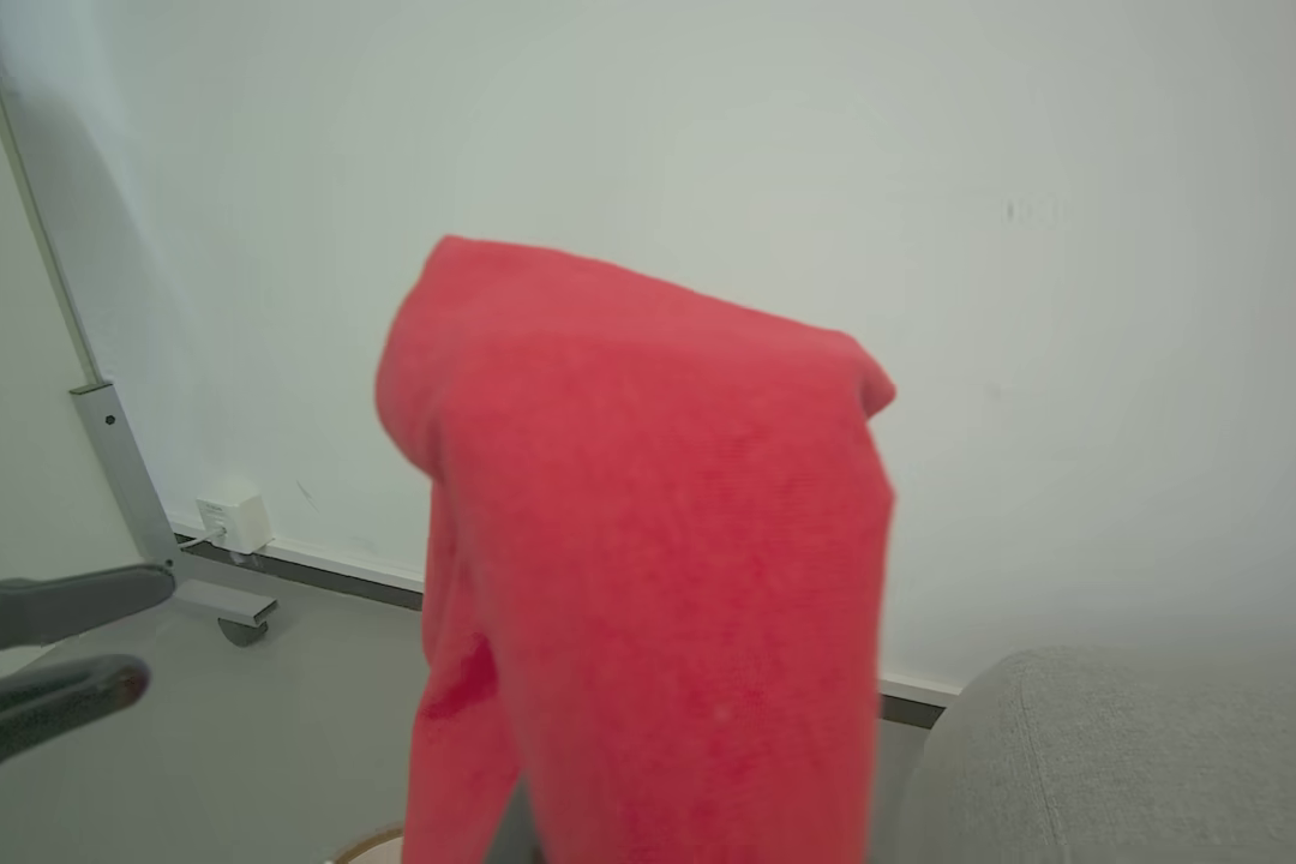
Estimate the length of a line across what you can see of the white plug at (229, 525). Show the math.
Actual size ≈ 9.8 cm
Opposite edges: (204, 527), (269, 524)
Size in pixels = √((269 − 204)² + (527 − 524)²) = 65 px
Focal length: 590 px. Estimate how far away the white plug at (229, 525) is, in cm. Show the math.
Distance from the camera = focal length × actual size / size in pixels = 590 × 9.8 / 65 = 89.0 cm
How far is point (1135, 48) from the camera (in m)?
0.413
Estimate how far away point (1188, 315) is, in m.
0.473
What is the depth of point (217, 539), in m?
0.921
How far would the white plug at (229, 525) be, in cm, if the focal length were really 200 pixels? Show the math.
Distance from the camera = focal length × actual size / size in pixels = 200 × 9.8 / 65 = 30.2 cm
